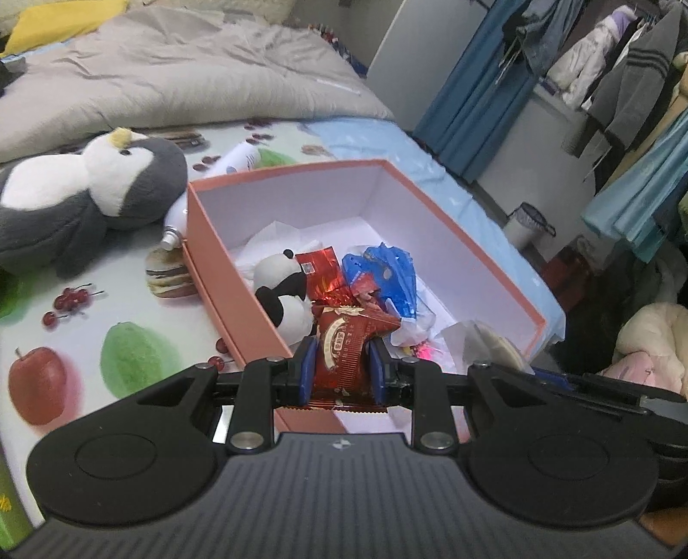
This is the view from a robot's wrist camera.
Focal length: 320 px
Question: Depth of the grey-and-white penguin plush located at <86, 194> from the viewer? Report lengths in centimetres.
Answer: 27.4 centimetres

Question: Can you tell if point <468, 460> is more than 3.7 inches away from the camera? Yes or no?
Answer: No

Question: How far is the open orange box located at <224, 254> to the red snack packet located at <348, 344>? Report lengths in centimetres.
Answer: 15.5 centimetres

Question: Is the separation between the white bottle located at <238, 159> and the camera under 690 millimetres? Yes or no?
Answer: Yes

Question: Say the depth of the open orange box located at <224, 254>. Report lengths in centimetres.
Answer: 25.7 centimetres

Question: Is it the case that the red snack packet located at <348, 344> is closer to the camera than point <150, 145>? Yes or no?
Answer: Yes

